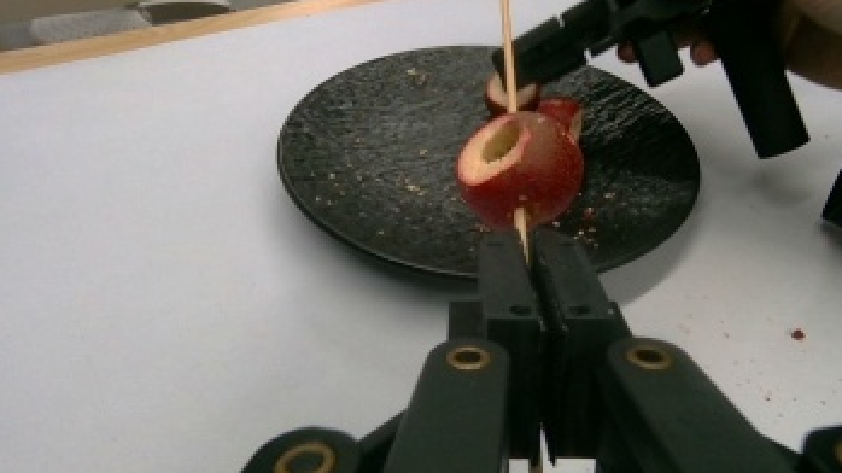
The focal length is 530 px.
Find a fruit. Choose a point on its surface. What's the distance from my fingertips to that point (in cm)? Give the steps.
Where the fingertips would meet: at (515, 278), depth ≈ 11.4 cm
Fruit: at (522, 160), depth ≈ 14.2 cm
Forward = object depth − fingertip depth = 14.2 − 11.4 = 2.8 cm
Right of the fingertips ≈ 0.4 cm
Down from the fingertips ≈ -3.0 cm
Straight-line distance = √(forward² + right² + down²) = √(2.8² + 0.4² + (-3.0)²) = 4.1 cm
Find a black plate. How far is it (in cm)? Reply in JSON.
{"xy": [379, 129], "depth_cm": 28.2}
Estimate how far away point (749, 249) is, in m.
0.246
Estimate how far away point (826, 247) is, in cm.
25.0
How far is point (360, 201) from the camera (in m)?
0.234
